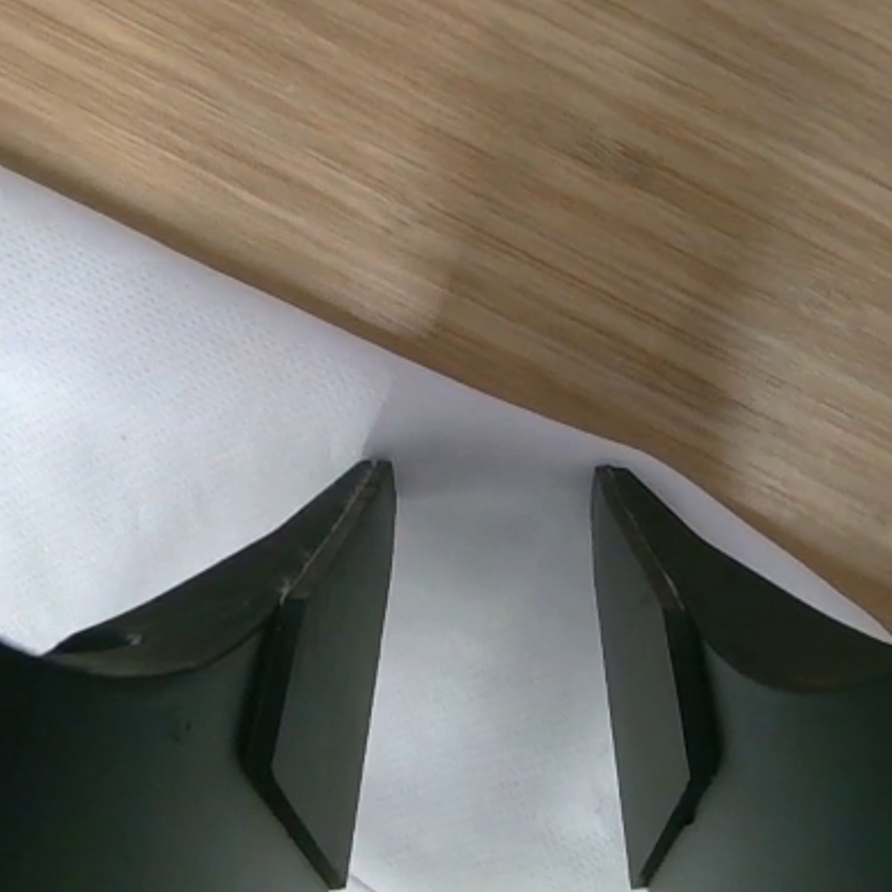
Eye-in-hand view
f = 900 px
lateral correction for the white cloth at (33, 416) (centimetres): 8 left
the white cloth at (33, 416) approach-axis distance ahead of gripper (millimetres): 16
